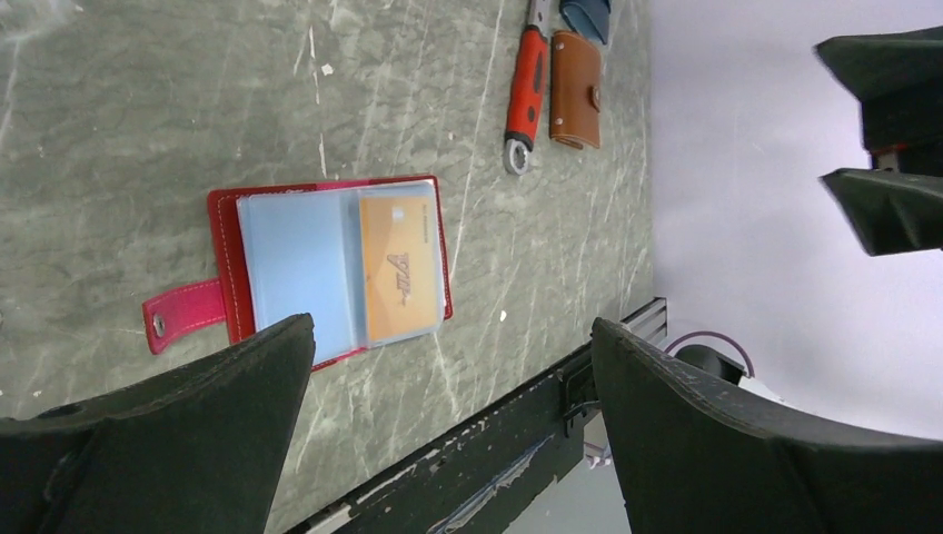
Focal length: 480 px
In a y-up frame laid over the photo, is the y component of the offset vector from the tan-orange credit card seen at <397, 223> toward the brown wallet positive or negative? Format: JSON -> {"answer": "positive"}
Which of the brown wallet or the tan-orange credit card seen at <397, 223> does not have the other one to its right, from the camera's view? Format: JSON -> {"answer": "the brown wallet"}
Reading the photo right to left like a line of Arabic text, do you come to the red card holder seen at <207, 303> before or after the photo's centre? Format: JSON -> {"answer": "after"}
Looking at a see-through print of this image from behind, is the tan-orange credit card seen at <397, 223> to the left or right of the brown wallet? Format: JSON -> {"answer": "right"}
